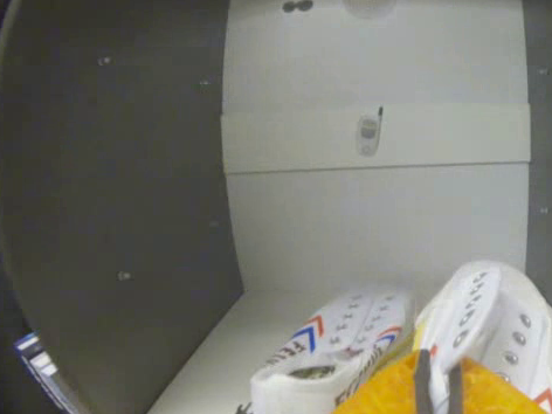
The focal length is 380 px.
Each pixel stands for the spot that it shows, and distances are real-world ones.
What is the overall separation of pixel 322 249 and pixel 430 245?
119 mm

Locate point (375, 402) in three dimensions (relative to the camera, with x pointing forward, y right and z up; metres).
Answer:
(0.106, 0.025, -0.072)

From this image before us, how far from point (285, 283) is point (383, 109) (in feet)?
0.808

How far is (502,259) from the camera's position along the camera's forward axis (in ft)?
1.173

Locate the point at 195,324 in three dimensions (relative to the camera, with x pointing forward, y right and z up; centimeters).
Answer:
(33.7, -8.2, -11.8)

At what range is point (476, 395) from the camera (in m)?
0.096

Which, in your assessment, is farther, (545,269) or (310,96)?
(310,96)

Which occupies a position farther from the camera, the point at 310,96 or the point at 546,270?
the point at 310,96

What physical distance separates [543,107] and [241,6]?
1.161 feet

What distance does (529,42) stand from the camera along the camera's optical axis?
0.295 meters

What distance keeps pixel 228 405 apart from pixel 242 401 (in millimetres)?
11

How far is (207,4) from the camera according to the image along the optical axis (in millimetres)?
349

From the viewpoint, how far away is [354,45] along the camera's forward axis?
36.3cm

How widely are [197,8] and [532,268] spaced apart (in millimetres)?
465

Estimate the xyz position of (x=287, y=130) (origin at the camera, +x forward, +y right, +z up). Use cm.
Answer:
(39.9, 0.9, 9.0)

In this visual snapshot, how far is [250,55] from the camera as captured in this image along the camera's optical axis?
1.302 ft

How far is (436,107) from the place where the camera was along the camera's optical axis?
34.8 cm

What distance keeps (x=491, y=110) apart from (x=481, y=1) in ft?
0.478

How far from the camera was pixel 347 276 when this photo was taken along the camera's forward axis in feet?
1.370

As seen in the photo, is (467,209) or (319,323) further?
(467,209)

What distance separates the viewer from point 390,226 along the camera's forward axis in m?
0.388
